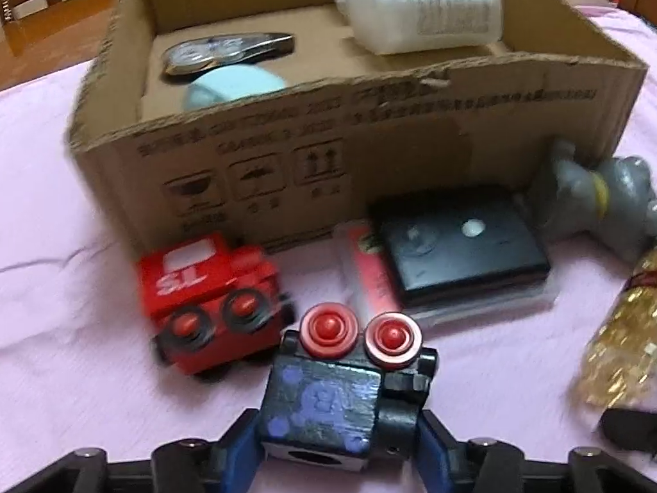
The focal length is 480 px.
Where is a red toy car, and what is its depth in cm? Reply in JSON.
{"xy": [215, 302], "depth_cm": 16.2}
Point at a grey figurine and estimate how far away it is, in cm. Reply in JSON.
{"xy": [613, 201], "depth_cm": 18.1}
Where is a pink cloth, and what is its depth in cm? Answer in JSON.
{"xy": [8, 355], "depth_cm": 17.6}
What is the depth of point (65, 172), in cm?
23.8
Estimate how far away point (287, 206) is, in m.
0.19
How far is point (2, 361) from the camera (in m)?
0.17
